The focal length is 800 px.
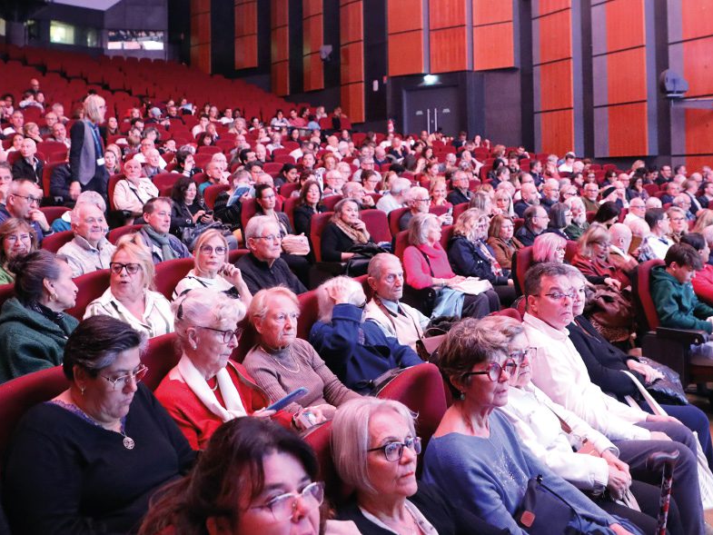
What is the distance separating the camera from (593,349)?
2.62m

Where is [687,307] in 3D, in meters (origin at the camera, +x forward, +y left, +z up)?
(3.28, -1.35, -0.16)

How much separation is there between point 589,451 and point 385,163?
6574 mm

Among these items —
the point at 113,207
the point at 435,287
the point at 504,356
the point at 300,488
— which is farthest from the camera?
the point at 113,207

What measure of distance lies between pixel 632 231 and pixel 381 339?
2.45 metres

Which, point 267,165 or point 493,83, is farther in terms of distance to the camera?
point 493,83

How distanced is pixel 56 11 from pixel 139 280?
1396 centimetres

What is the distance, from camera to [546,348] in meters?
2.30

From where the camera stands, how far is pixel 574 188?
6827mm

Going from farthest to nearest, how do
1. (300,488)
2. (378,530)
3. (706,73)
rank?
(706,73) → (378,530) → (300,488)

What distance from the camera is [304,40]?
13.5 meters

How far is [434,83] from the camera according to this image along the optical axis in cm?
1185

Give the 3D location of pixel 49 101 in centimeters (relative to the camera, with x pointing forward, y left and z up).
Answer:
(910, 348, 189)

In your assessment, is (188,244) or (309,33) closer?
(188,244)

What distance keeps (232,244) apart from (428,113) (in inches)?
335

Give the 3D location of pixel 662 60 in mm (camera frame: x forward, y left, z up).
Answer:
(9967, -3802, 2572)

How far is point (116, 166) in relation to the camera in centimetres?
529

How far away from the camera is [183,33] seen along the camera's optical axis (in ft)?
51.2

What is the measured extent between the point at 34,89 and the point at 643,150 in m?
7.27

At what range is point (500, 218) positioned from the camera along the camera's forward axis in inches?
176

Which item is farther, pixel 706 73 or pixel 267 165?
pixel 706 73

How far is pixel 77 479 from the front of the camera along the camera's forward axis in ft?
4.42

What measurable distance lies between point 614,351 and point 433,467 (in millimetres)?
1351
